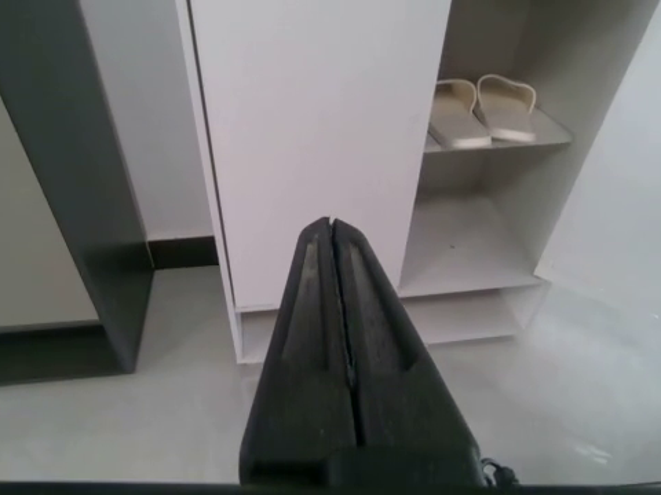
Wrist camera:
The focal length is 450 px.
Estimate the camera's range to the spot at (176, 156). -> about 0.768 m
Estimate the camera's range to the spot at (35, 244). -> about 0.519 m
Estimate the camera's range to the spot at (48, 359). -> about 0.680 m
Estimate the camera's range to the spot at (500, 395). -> about 0.731 m
